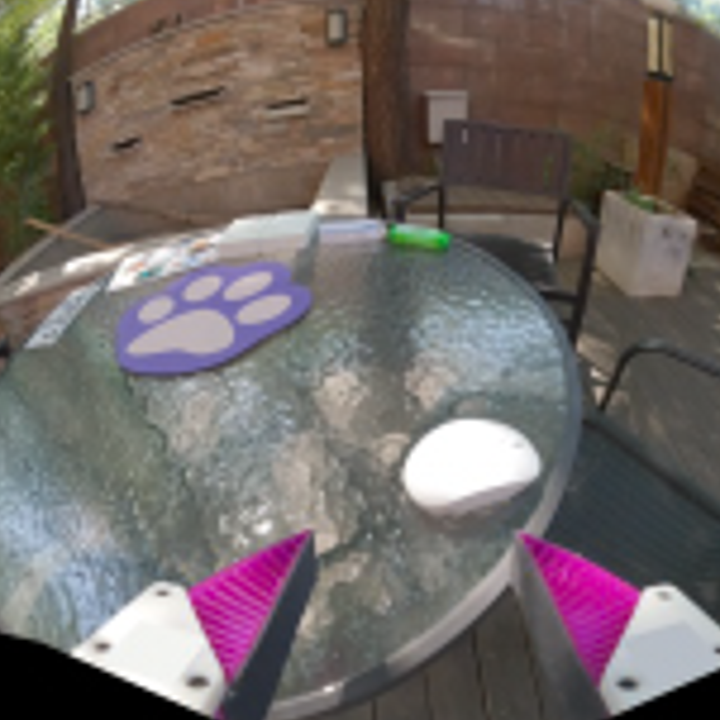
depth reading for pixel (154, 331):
48 cm
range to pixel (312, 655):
19 cm
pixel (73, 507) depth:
28 cm
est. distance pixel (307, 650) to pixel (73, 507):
24 cm
